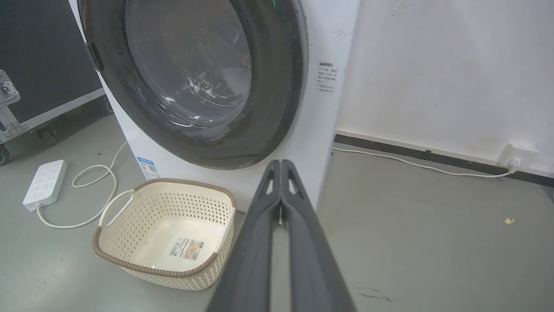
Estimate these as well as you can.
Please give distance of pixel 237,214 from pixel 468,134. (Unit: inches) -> 36.4 inches
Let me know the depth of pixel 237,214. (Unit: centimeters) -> 67.7 centimeters
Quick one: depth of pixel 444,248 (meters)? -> 0.606 meters
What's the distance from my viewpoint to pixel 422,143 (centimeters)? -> 87.6 centimeters
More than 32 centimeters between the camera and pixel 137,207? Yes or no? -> yes
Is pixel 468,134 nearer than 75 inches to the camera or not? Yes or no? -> yes
